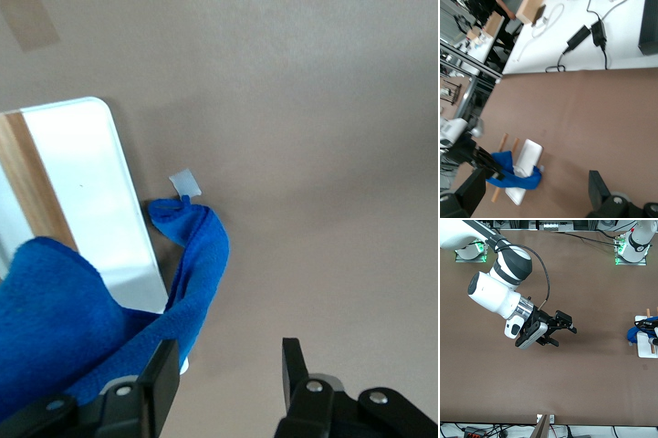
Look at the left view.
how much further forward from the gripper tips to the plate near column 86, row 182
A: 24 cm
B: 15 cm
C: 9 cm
C
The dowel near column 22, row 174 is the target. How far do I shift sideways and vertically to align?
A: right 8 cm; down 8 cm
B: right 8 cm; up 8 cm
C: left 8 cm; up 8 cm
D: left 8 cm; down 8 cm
C
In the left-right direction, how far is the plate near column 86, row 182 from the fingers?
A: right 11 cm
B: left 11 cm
B
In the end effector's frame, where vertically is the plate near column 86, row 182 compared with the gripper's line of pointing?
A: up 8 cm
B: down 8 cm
A
